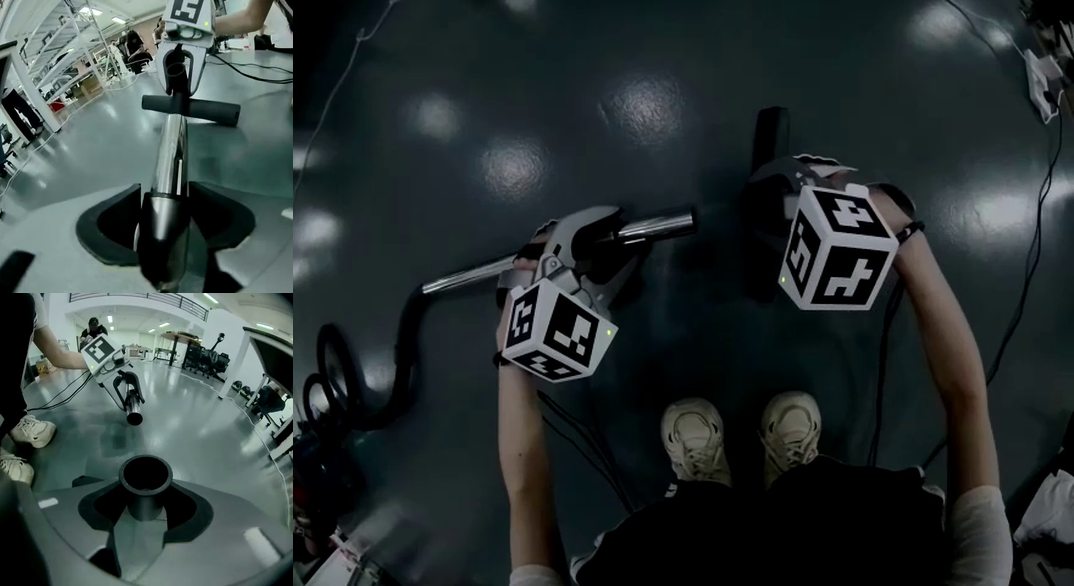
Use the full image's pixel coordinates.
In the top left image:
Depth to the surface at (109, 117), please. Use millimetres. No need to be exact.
about 532 millimetres
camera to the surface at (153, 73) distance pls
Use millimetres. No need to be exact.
about 895 millimetres
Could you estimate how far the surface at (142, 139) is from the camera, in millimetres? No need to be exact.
about 315 millimetres
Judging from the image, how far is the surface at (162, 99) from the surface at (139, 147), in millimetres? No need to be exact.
about 137 millimetres
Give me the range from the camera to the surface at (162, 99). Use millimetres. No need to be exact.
about 262 millimetres
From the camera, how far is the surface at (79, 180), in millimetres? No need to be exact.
about 299 millimetres
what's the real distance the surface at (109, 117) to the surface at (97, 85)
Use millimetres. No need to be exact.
about 1627 millimetres
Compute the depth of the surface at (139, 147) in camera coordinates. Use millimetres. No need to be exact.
about 298 millimetres
